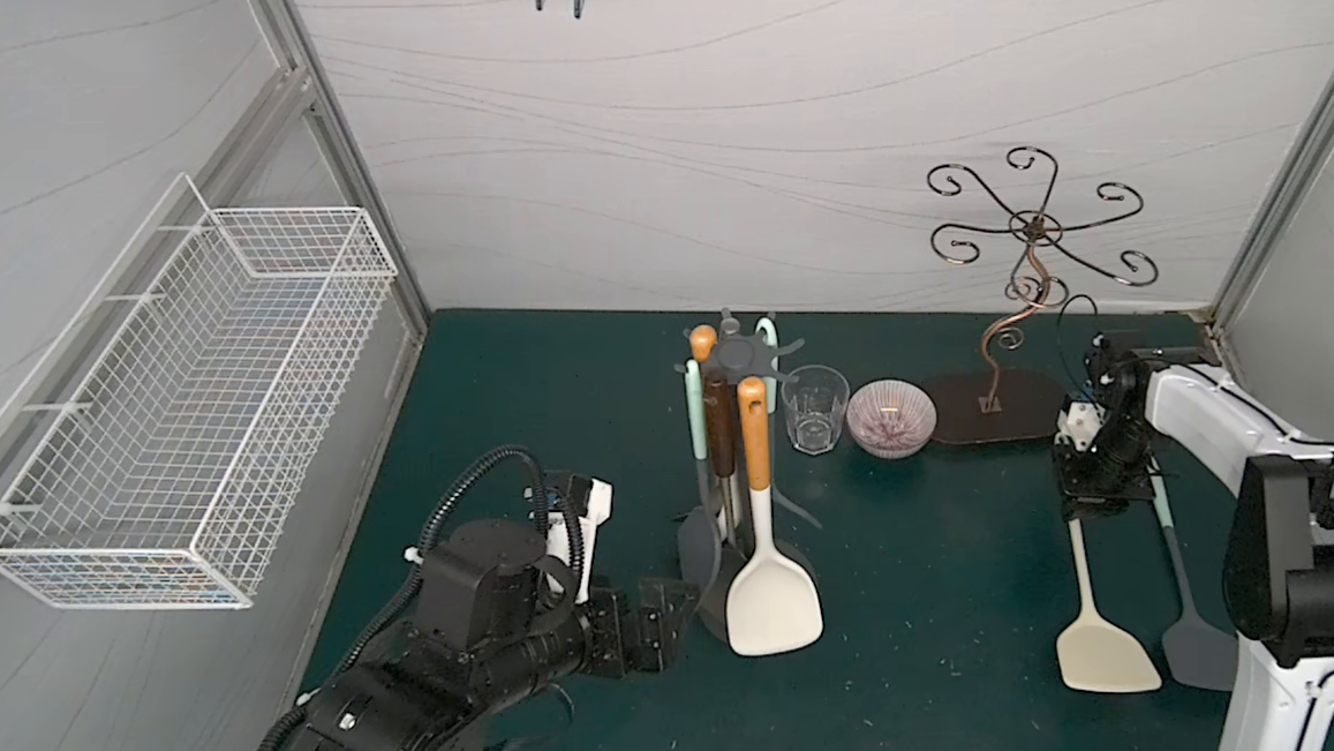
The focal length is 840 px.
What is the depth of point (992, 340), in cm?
101.4
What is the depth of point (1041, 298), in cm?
96.0
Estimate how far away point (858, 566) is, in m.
0.976
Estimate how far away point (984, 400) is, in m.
1.110
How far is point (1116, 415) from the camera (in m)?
0.795
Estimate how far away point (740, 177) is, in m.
1.097
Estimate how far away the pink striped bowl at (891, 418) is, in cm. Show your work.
True span ≈ 11.0 cm
Edges: (860, 387), (922, 449)
Span in the image = √((922 − 860)² + (449 − 387)²) = 88 px
Distance from the camera = focal length × true span ÷ span in the image = 840 × 11.0 ÷ 88 = 105.0 cm
